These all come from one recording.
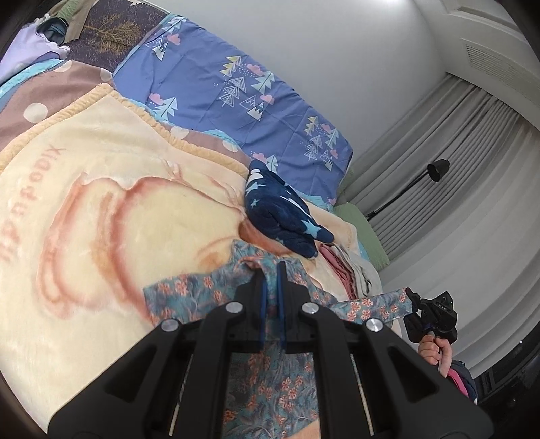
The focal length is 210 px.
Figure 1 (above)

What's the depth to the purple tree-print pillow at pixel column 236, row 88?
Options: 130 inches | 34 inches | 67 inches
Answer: 34 inches
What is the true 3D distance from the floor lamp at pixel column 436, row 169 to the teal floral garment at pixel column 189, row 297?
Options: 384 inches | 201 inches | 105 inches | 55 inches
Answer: 55 inches
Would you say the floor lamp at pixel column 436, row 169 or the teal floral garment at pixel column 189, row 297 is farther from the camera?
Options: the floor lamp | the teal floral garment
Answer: the floor lamp
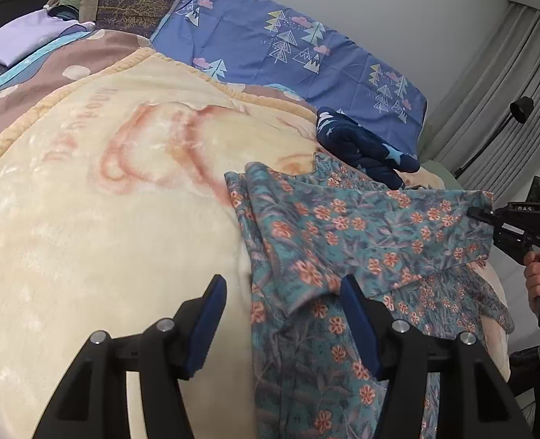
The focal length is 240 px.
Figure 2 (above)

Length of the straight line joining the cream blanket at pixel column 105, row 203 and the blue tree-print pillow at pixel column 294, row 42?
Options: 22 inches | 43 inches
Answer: 43 inches
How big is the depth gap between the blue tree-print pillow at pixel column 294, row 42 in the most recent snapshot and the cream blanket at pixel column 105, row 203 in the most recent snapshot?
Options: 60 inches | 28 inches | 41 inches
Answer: 28 inches
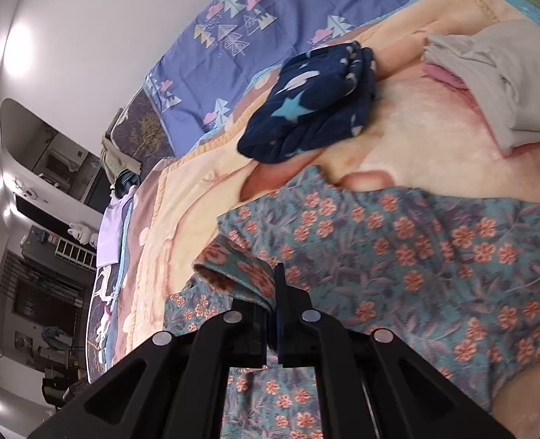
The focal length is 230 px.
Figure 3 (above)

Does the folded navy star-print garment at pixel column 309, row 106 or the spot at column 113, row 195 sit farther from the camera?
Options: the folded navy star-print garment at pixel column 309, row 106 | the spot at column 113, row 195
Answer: the spot at column 113, row 195
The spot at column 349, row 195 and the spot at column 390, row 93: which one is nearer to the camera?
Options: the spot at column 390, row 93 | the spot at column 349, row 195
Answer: the spot at column 349, row 195
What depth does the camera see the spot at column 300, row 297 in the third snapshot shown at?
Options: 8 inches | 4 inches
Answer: 4 inches
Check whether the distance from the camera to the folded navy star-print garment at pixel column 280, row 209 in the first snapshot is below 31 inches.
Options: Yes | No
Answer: Yes
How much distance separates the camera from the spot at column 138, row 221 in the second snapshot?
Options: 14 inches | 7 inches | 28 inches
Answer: 7 inches
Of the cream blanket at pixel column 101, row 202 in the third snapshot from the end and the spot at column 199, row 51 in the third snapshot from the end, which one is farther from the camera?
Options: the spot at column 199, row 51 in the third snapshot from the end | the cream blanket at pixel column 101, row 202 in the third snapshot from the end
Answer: the spot at column 199, row 51 in the third snapshot from the end
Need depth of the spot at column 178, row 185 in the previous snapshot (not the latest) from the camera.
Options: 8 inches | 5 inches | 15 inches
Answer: 8 inches
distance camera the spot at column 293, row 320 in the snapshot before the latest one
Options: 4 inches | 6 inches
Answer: 6 inches
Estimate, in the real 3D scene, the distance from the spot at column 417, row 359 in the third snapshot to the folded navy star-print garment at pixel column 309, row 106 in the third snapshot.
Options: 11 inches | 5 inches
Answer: 11 inches
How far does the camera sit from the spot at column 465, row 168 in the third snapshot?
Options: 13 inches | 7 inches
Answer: 7 inches
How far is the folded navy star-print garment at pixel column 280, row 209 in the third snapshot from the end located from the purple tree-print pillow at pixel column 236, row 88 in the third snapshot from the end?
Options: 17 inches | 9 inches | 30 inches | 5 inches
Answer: 30 inches
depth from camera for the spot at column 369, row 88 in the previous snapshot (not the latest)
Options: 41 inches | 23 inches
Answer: 41 inches
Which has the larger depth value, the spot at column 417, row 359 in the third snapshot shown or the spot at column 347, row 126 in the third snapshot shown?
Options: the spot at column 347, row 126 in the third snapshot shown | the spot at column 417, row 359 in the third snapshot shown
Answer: the spot at column 347, row 126 in the third snapshot shown
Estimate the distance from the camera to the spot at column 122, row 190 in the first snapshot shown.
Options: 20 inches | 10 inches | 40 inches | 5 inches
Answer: 10 inches
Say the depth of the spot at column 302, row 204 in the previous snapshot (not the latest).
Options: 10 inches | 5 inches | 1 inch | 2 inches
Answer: 10 inches
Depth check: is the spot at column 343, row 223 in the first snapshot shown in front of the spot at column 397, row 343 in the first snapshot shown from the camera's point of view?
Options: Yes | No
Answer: No
